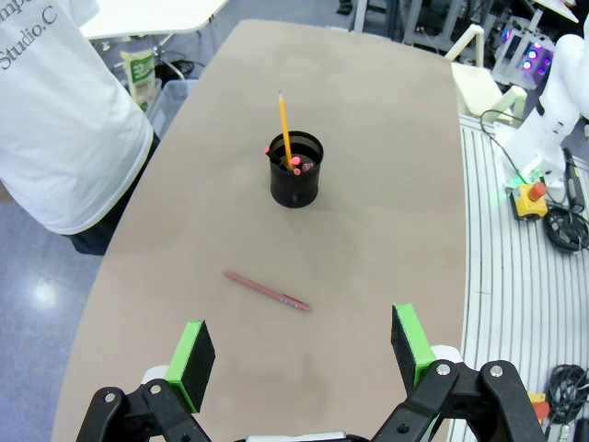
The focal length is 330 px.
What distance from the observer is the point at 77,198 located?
1.967 feet

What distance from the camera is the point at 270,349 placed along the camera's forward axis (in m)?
0.458

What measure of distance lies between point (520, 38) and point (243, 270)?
2839 millimetres

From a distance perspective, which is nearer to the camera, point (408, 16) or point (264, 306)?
point (264, 306)

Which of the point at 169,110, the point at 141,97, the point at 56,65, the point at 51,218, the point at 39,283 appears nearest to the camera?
the point at 56,65

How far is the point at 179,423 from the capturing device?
3.09 inches

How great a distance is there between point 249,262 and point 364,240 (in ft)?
0.618

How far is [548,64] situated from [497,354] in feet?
9.656

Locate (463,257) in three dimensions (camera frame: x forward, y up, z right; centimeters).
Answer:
(52.7, -5.2, 28.8)

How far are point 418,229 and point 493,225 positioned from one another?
31.3 cm

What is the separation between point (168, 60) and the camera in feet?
7.103

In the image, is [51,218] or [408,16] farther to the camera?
[408,16]

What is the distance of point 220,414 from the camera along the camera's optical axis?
412mm

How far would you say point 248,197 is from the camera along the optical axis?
567 mm

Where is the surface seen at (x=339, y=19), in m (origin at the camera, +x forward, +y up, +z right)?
(2.458, 1.769, 0.364)

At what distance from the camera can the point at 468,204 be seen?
73.5 centimetres

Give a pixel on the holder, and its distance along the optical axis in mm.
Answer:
[295,179], 483 mm

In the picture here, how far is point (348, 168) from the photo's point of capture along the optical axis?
599 millimetres
